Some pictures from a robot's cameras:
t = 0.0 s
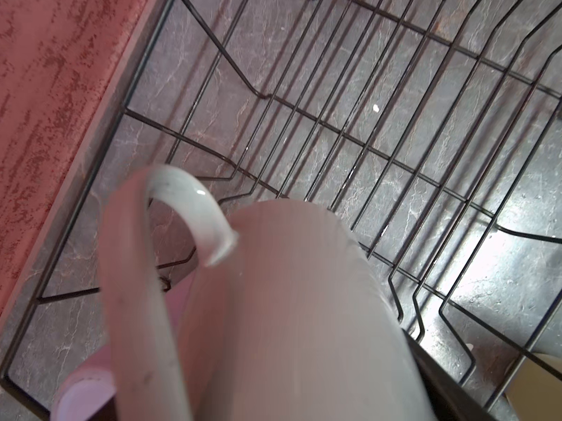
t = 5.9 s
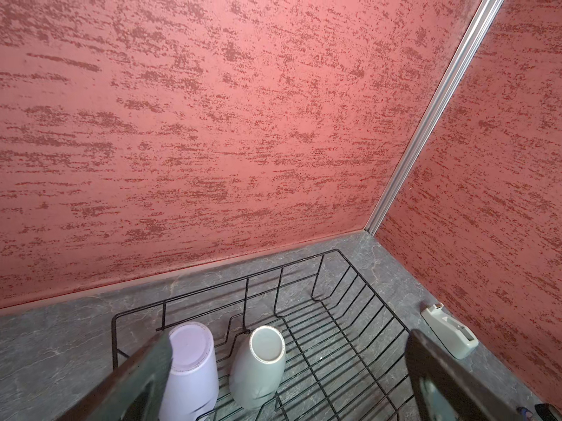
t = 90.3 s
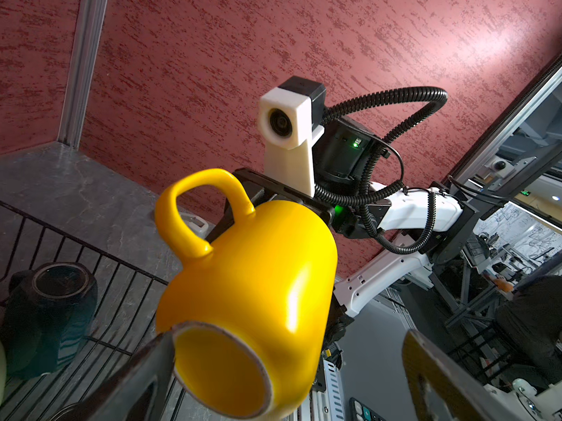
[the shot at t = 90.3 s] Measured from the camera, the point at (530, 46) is 57.0 cm away.
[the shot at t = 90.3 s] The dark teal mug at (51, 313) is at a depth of 25.5 cm.
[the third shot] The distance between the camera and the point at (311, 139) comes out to 17.8 cm.
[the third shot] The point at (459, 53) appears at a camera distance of 58.1 cm.
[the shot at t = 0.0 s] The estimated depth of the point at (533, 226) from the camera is 21.8 cm.
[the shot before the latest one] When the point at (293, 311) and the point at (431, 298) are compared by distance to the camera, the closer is the point at (293, 311).
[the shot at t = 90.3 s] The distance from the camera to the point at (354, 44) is 57.8 cm.
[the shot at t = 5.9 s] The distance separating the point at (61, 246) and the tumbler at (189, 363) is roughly 32.5 cm.
